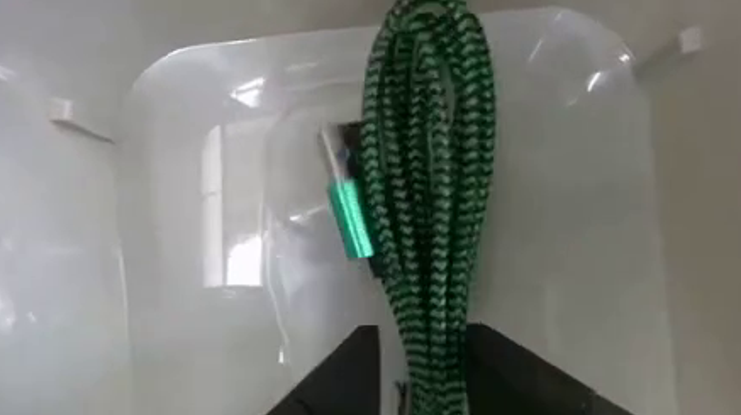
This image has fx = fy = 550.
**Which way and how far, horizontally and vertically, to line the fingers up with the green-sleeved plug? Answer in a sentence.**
To face the green-sleeved plug head-on, the hand should translate 1.8 cm to the left and 2.7 cm up.

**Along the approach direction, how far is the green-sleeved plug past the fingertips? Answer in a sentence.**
The fingertips would draw even with the green-sleeved plug after a forward move of 1.4 cm.

